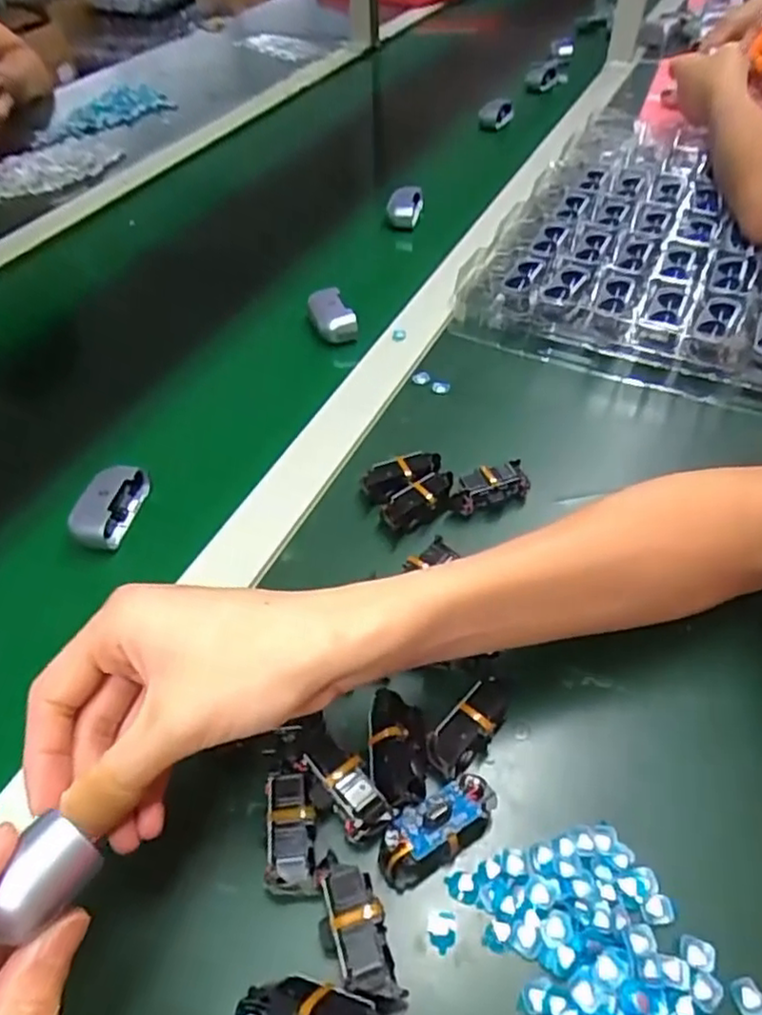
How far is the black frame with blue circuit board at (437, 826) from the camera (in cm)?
28.4
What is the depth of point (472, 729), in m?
0.31
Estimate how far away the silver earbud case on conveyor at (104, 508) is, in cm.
42.4
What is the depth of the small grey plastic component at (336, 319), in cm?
56.0
